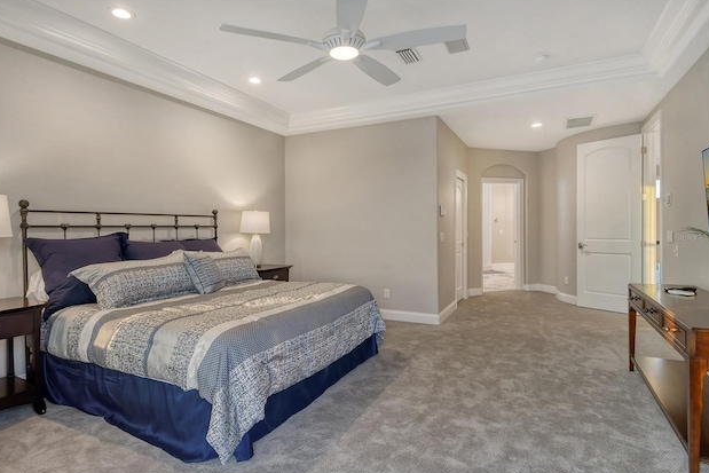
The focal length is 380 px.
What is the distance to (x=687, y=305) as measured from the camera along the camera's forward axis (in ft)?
7.34

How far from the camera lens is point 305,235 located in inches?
216

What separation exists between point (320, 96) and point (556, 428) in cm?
389

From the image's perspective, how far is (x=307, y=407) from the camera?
2552 millimetres

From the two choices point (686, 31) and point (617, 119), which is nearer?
point (686, 31)

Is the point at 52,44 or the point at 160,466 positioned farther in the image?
the point at 52,44

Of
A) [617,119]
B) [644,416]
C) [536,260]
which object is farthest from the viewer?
[536,260]

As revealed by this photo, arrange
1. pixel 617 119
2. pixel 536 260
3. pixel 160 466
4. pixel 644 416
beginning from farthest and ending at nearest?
pixel 536 260 > pixel 617 119 > pixel 644 416 > pixel 160 466

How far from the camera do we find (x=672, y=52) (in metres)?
3.06

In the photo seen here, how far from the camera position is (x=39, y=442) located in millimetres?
2122

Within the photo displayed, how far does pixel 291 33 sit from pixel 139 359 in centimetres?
261

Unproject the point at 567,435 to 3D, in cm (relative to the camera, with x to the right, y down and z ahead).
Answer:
(121, 114, 220)

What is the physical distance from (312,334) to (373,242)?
104 inches

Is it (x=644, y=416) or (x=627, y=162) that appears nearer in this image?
(x=644, y=416)

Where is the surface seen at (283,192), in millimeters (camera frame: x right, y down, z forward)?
(-1041, -636, 5564)

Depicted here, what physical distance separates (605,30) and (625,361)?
2.78 metres

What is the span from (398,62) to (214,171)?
7.77 feet

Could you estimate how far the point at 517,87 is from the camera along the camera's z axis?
4.00 metres

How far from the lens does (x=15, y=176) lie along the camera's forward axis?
276 centimetres

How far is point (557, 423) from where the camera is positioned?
2334 millimetres

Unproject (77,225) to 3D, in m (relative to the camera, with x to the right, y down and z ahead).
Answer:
(-2.30, -0.10, 3.14)

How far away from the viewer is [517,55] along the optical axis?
137 inches

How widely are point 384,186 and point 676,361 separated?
3.30 meters
